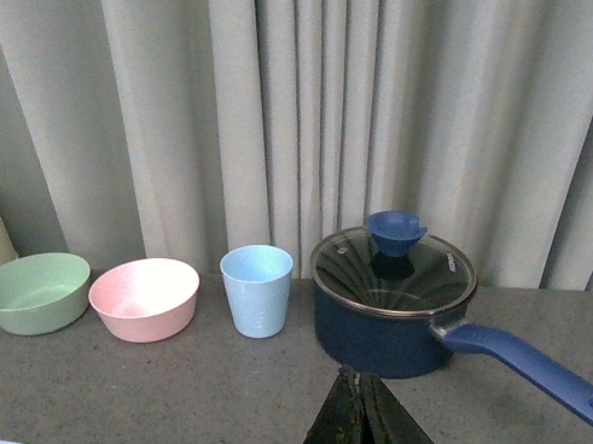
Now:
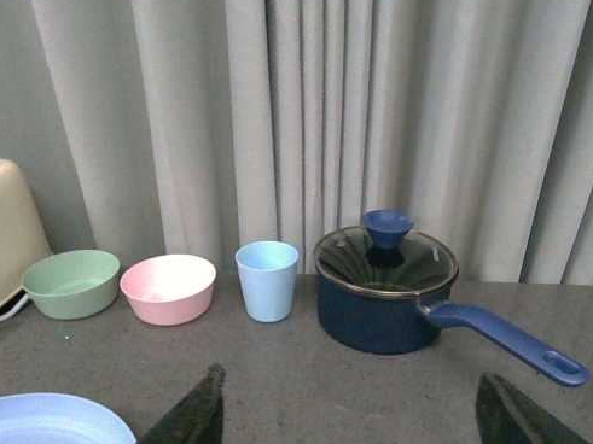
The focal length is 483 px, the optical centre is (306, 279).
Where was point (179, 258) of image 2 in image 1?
[158, 263]
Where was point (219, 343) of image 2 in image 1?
[202, 364]
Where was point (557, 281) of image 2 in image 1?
[582, 287]
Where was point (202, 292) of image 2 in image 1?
[182, 305]
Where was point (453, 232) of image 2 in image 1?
[467, 231]
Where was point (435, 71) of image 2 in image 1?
[451, 50]
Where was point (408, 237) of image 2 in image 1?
[420, 242]
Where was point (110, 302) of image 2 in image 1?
[79, 314]
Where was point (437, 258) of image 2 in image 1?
[453, 268]
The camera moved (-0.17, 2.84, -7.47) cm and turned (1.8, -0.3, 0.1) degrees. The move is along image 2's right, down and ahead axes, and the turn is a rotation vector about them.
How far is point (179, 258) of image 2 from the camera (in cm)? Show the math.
In image 1: (158, 263)
Lens distortion: small
With the camera's turn undone = (158, 263) rotated by (-1.8, 0.3, -0.1) degrees = (161, 278)
Shift in y = 278 - 258 = 20 px
Pixels from centre = 278 - 279 = -1 px
Depth = (focal length * move down - pixels from centre * move ahead) / shift = (483 * 2.84 - (-1) * (-7.47)) / 20 = (1371.72 - 7.47) / 20 = 1364.25 / 20 = 68.2 cm
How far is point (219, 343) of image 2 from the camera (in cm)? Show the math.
In image 1: (202, 364)
Lens distortion: small
With the camera's turn undone = (202, 364) rotated by (-1.8, 0.3, -0.1) degrees = (204, 380)
Shift in y = 380 - 343 = 37 px
Pixels from centre = 380 - 279 = 101 px
Depth = (focal length * move down - pixels from centre * move ahead) / shift = (483 * 2.84 - 101 * (-7.47)) / 37 = (1371.72 - (-754.47)) / 37 = 2126.19 / 37 = 57.5 cm
